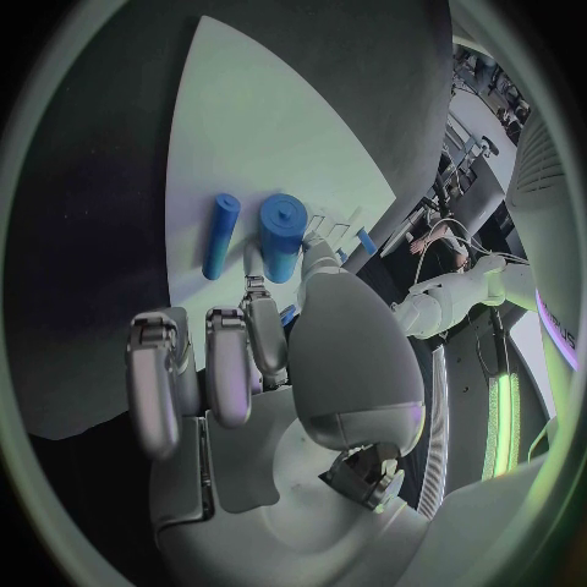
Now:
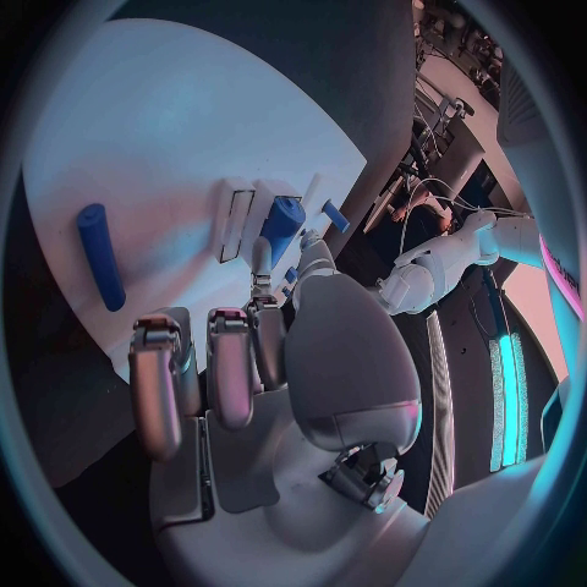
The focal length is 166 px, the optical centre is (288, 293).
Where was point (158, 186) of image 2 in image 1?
[268, 197]
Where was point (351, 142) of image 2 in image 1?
[387, 184]
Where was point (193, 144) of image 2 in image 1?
[297, 176]
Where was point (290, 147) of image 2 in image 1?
[348, 187]
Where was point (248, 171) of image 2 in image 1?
[320, 201]
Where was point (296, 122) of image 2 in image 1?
[356, 171]
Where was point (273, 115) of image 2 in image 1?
[345, 165]
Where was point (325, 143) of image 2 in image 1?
[370, 185]
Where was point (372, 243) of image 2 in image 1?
[389, 270]
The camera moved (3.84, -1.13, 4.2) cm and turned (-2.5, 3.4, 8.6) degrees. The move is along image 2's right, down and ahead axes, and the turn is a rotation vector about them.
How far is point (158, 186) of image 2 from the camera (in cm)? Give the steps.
Match in image 1: (268, 197)
Lens distortion: too large to triangulate
Depth by eye: about 6.2 cm
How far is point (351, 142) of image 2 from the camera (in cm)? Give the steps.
Match in image 1: (387, 184)
Lens distortion: too large to triangulate
Depth by eye: about 17.2 cm
